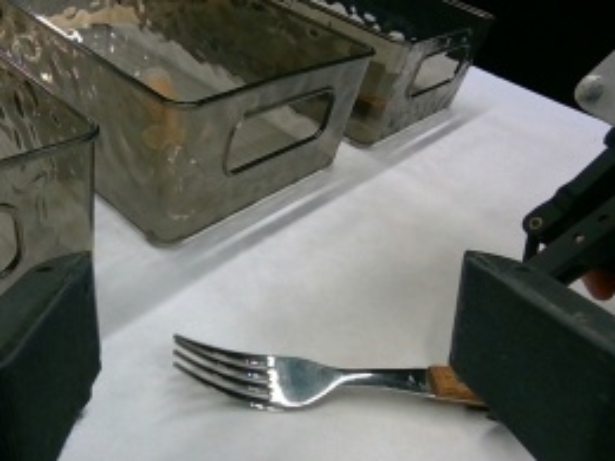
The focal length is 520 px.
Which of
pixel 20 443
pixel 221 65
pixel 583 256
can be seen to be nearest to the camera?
pixel 20 443

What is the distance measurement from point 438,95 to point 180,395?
331mm

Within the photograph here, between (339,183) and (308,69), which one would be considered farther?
(339,183)

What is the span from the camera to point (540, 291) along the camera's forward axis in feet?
0.286

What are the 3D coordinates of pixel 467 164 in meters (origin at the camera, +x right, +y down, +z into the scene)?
(0.114, -0.048, 0.395)

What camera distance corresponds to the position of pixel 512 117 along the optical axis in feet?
1.618

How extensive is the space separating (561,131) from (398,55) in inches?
9.03

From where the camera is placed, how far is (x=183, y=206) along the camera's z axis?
0.232 m

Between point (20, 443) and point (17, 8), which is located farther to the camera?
point (17, 8)

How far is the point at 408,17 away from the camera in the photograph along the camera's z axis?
0.472 meters

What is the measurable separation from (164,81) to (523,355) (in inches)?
13.50

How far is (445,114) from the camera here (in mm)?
459

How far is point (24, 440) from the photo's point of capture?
0.065 meters

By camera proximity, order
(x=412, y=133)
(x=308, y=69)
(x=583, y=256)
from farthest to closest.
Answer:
(x=412, y=133) > (x=308, y=69) > (x=583, y=256)

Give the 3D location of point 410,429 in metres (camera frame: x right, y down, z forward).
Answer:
(0.039, 0.077, 0.202)

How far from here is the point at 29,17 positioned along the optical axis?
231 millimetres

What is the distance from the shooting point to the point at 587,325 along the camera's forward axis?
79mm

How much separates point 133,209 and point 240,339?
0.084 m

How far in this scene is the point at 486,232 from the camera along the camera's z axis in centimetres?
32.8

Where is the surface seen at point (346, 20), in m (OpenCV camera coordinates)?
(0.024, -0.135, 0.341)

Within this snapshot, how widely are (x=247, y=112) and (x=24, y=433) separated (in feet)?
0.602

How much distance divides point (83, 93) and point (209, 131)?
66 millimetres

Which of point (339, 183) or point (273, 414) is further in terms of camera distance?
point (339, 183)
